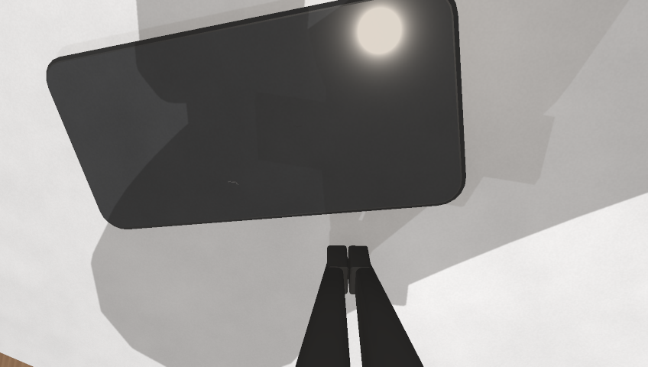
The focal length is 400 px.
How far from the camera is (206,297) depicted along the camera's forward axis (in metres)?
0.184

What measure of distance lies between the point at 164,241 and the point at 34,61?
86mm

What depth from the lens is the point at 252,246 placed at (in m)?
0.168

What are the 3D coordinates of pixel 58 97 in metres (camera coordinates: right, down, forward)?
(-0.099, -0.032, 0.148)

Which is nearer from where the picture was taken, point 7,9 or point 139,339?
point 7,9

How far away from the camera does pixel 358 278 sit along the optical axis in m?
0.136

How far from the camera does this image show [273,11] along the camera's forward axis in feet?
0.427

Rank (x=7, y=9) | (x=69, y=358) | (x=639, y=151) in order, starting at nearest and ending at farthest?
(x=639, y=151)
(x=7, y=9)
(x=69, y=358)

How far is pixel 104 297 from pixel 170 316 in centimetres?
3.5

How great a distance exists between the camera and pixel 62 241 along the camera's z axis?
7.35 inches

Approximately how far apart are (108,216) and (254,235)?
0.202ft

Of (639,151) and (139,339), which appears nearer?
(639,151)

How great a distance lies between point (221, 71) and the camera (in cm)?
13.3

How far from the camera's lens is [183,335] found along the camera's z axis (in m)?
0.197

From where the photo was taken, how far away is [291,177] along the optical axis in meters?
0.143

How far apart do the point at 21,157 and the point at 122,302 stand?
80 mm

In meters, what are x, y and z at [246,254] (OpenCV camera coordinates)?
(-0.033, 0.031, 0.171)
